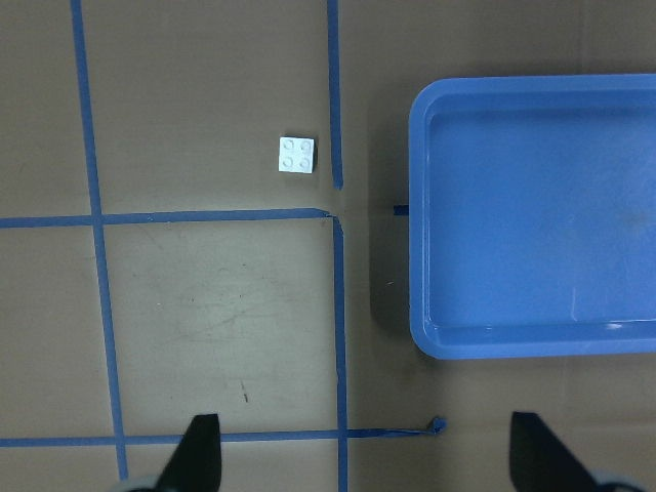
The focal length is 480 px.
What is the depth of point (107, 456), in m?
0.517
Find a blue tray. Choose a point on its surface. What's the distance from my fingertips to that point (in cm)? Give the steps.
Where the fingertips would meet: at (367, 418), depth ≈ 16.0 cm
Blue tray: at (534, 168), depth ≈ 47.0 cm
Ahead = object depth - fingertip depth = 47.0 - 16.0 = 31.0 cm
Right of the fingertips ≈ 18.9 cm
Down from the fingertips ≈ -13.6 cm
Total distance = √(ahead² + right² + down²) = √(31.0² + 18.9² + (-13.6)²) = 38.8 cm
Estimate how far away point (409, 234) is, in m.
0.449
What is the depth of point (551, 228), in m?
0.480
